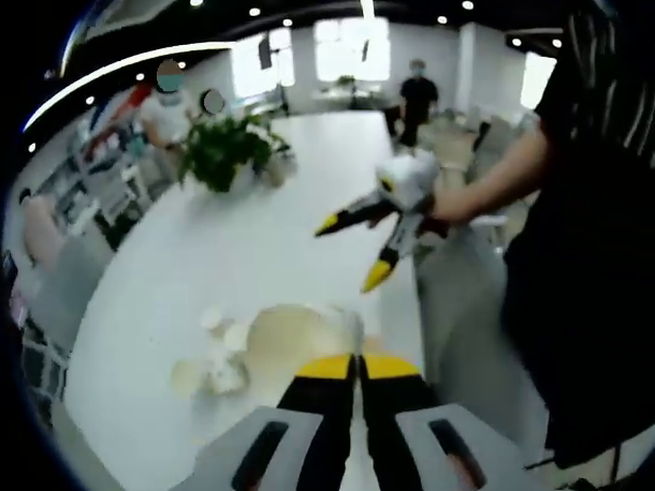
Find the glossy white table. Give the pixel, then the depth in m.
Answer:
(252, 239), 0.611 m

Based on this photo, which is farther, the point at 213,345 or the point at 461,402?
the point at 213,345

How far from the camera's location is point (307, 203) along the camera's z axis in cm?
70.3

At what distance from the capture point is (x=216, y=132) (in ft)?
2.053

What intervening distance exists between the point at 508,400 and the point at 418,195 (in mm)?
299

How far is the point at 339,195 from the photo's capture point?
0.714m

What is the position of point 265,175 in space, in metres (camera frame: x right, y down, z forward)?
(-0.232, -0.260, 0.802)

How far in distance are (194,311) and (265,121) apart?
0.613m

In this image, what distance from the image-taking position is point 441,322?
0.361m

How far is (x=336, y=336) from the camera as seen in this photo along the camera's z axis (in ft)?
0.360

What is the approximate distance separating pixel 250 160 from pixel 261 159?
0.181 ft

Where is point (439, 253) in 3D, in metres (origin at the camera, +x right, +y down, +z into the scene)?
(0.215, 0.014, 0.403)

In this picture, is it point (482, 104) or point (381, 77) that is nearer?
point (482, 104)

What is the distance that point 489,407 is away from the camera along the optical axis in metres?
0.183

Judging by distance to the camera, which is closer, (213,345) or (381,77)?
(213,345)

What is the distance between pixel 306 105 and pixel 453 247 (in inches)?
208.49

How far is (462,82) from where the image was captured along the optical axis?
9.841 ft

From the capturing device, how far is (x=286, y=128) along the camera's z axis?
1.480 m
